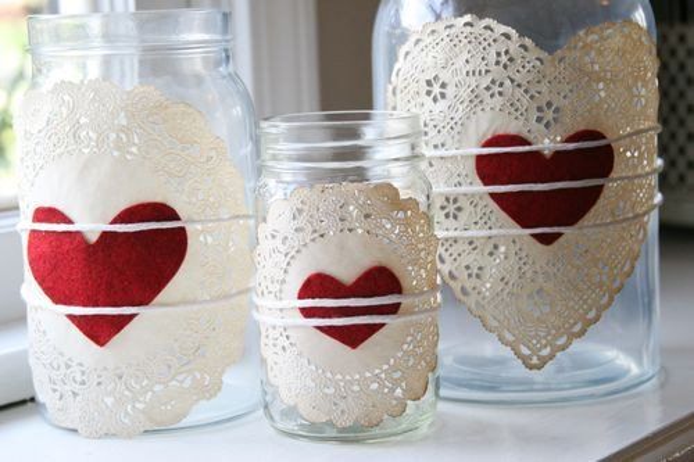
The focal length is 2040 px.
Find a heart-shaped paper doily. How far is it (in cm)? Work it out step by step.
Position in the image: (535, 110)
Opposite edges: (512, 29), (554, 357)
Size in the image = √((554 - 512)² + (357 - 29)²) = 331 px
Real size ≈ 14.0 cm
Distance = focal length × real size / size in the image = 2040 × 14.0 / 331 = 86.3 cm
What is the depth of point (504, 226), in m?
0.86
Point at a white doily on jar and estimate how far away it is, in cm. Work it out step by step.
Position in the image: (102, 183)
Opposite edges: (121, 89), (151, 428)
Size in the image = √((151 - 121)² + (428 - 89)²) = 340 px
Real size ≈ 13.9 cm
Distance = focal length × real size / size in the image = 2040 × 13.9 / 340 = 83.4 cm
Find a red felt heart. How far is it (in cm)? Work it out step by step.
Position in the image: (107, 265)
Opposite edges: (36, 279), (186, 249)
Size in the image = √((186 - 36)² + (279 - 249)²) = 153 px
Real size ≈ 6.2 cm
Distance = focal length × real size / size in the image = 2040 × 6.2 / 153 = 82.7 cm
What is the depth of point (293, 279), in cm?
82.1
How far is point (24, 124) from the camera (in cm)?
84.9
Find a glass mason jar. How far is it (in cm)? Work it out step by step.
Position in the image: (146, 172)
Opposite edges: (129, 14), (142, 430)
Size in the image = √((142 - 129)² + (430 - 14)²) = 416 px
Real size ≈ 17.1 cm
Distance = focal length × real size / size in the image = 2040 × 17.1 / 416 = 83.9 cm
